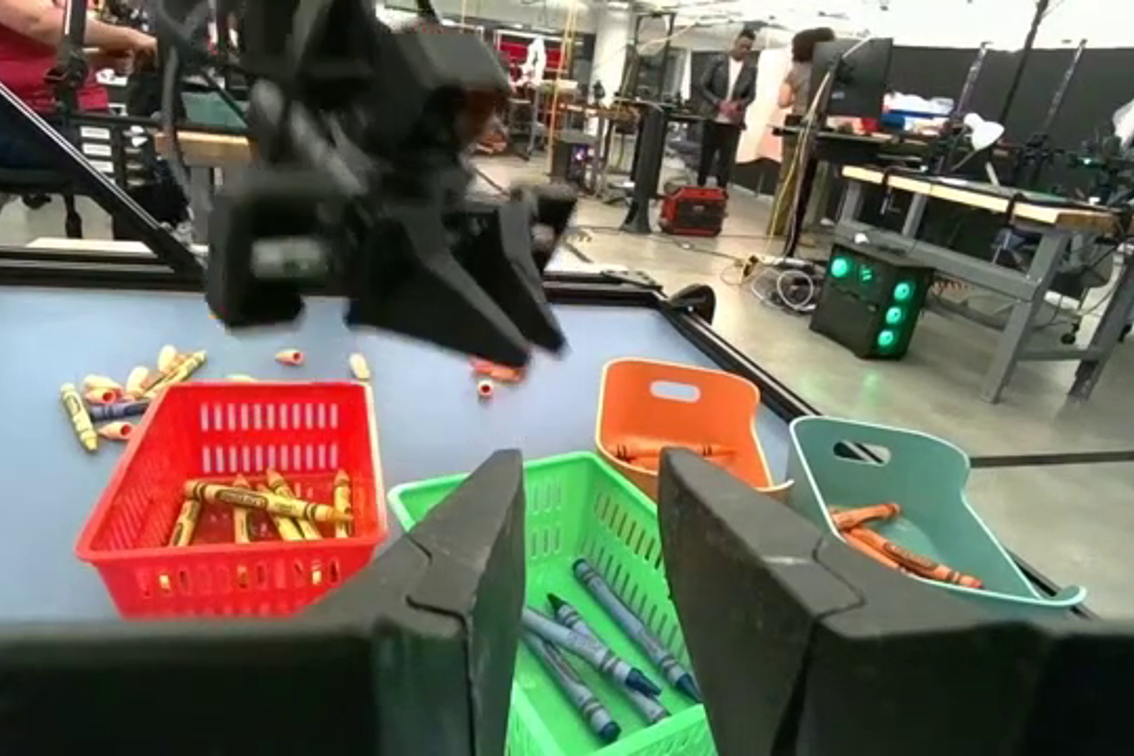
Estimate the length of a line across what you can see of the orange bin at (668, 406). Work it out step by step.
Real size: about 10.2 cm
Edge pixels: (597, 430), (752, 425)
Size in pixels = sqrt((752 - 597)^2 + (430 - 425)^2) = 155 px
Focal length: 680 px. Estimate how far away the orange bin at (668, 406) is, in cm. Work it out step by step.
Distance = focal length * real size / size in pixels = 680 * 10.2 / 155 = 44.7 cm
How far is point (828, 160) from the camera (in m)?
3.902
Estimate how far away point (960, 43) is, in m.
4.256
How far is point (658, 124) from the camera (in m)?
4.910
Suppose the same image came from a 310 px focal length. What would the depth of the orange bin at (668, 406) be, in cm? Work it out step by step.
Distance = focal length * real size / size in pixels = 310 * 10.2 / 155 = 20.4 cm
